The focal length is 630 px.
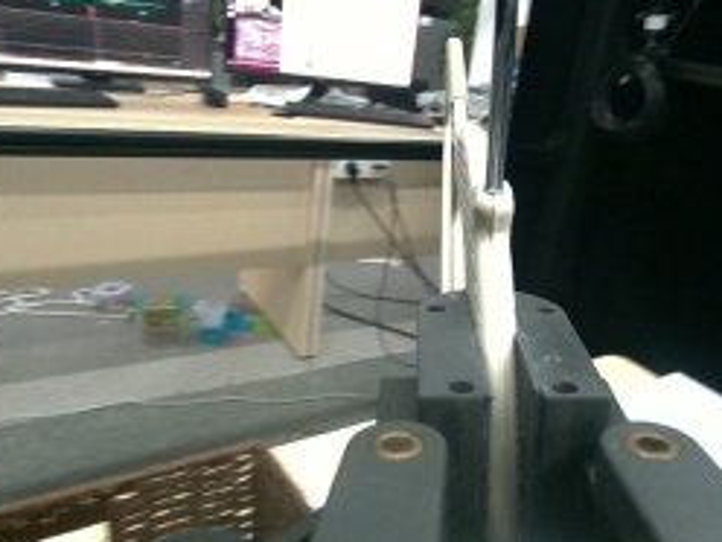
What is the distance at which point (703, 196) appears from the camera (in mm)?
1346

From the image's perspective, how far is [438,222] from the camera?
6.828 ft

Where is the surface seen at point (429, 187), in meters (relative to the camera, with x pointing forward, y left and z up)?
(2.016, -0.222, 0.263)

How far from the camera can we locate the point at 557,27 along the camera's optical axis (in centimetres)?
146.8

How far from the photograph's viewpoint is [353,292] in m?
2.575

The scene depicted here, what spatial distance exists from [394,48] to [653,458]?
2.270 meters

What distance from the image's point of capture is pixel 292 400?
185.6 cm

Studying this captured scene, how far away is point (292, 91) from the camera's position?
2099mm

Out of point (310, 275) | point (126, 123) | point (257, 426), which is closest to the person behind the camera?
point (126, 123)

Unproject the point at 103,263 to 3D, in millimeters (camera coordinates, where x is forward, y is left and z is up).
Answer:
(1696, 649, 16)

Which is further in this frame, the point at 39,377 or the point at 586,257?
the point at 39,377

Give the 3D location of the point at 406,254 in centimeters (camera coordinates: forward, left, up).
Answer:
(207.2, -15.3, 5.1)

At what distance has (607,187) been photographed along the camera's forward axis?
155.7 centimetres

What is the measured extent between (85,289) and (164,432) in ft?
2.999

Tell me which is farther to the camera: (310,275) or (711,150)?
(310,275)

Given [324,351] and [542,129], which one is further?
[324,351]

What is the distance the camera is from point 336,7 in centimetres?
207.4

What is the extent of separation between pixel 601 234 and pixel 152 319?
4.703ft

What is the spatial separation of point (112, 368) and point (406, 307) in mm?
1099

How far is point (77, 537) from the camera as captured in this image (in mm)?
376

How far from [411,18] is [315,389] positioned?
4.188 ft

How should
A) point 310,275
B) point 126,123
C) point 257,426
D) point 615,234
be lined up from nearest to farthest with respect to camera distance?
point 126,123
point 615,234
point 257,426
point 310,275

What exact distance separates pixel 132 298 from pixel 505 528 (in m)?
2.367
